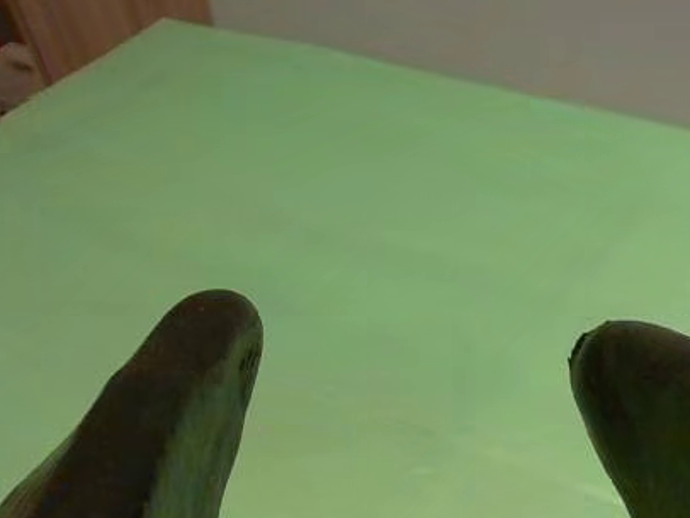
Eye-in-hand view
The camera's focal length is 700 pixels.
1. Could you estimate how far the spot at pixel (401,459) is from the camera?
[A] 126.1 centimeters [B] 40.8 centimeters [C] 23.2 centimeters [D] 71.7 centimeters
C
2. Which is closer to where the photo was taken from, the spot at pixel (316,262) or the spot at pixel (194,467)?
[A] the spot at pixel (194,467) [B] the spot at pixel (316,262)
A
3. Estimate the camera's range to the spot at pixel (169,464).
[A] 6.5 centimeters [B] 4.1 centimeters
A
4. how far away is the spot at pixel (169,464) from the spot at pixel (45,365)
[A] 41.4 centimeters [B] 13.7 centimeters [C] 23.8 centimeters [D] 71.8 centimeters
C
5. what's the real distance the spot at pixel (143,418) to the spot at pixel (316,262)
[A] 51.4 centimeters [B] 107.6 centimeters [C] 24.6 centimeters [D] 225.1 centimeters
C
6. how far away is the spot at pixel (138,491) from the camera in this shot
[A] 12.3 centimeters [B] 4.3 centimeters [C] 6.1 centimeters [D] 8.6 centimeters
C
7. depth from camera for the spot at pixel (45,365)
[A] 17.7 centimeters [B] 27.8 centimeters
B
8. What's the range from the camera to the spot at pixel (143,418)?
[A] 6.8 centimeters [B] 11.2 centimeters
A
